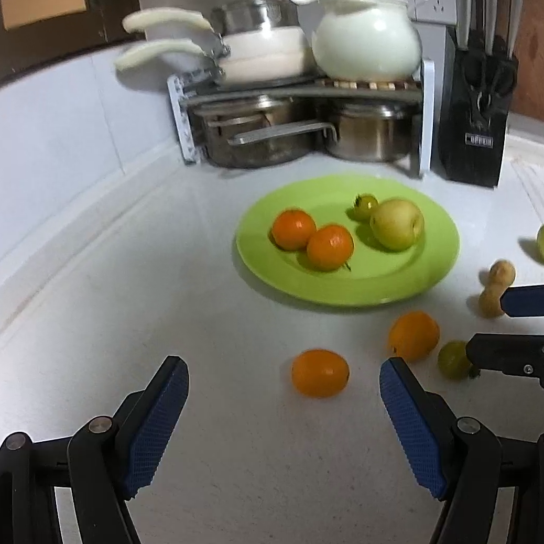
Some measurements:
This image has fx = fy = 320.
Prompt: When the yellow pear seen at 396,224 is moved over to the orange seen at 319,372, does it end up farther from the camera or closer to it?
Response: closer

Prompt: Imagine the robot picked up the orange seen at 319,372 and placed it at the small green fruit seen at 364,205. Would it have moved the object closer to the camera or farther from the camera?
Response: farther

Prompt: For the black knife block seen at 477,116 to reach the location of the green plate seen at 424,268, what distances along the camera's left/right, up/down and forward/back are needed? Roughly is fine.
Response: left: 141 millimeters, down: 211 millimeters, back: 80 millimeters

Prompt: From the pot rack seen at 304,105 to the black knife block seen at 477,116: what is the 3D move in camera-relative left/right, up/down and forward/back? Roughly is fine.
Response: right: 231 millimeters, down: 51 millimeters, back: 116 millimeters

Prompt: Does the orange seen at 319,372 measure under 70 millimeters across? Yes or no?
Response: yes

